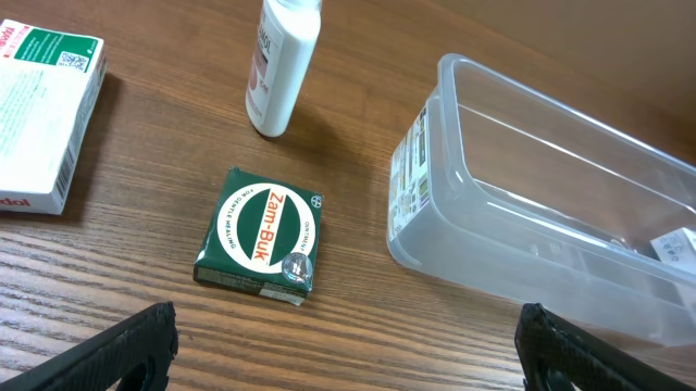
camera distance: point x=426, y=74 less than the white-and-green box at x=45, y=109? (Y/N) N
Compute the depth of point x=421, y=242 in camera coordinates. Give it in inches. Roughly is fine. It's roughly 9 inches from the lens.
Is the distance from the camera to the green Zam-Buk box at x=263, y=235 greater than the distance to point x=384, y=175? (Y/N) N
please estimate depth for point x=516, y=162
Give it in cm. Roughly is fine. About 30 centimetres.
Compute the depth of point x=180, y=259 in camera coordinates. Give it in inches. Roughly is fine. 8 inches or so.
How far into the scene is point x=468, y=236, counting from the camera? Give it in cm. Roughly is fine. 20 centimetres, roughly.
